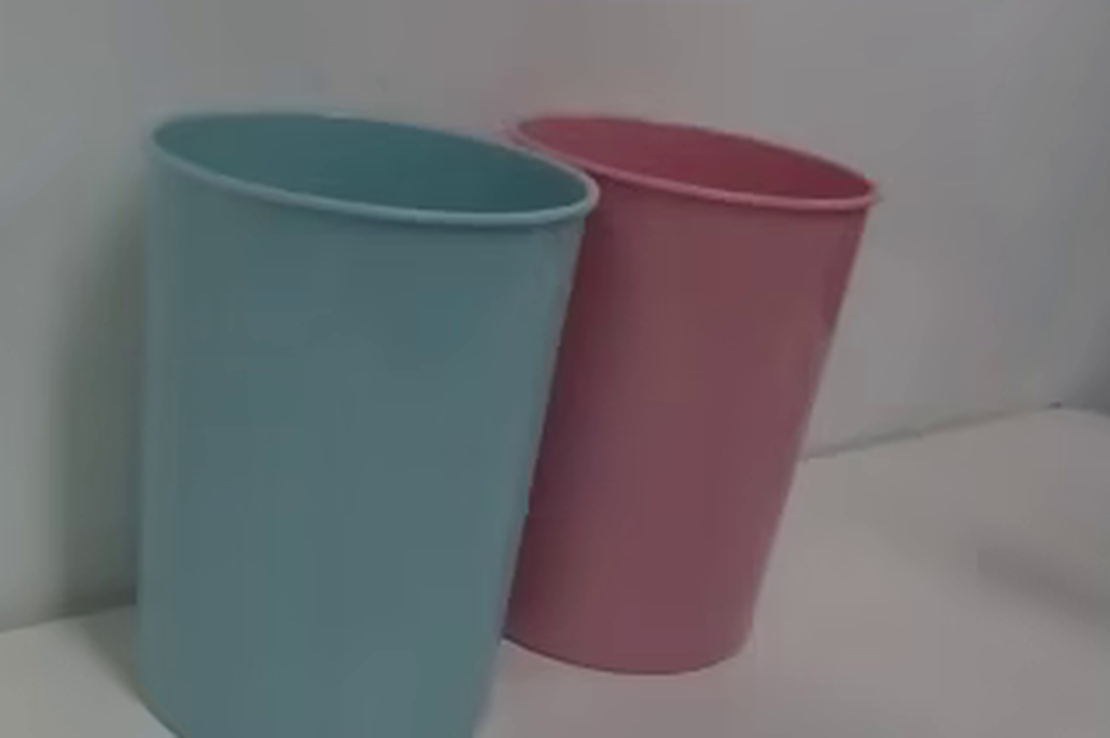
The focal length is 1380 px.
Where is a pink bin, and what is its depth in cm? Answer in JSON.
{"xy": [688, 414], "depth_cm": 56.6}
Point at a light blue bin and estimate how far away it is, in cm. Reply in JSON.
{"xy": [334, 449], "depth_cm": 46.1}
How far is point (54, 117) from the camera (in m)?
0.515
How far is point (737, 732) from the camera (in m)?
0.581
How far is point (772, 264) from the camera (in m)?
0.541
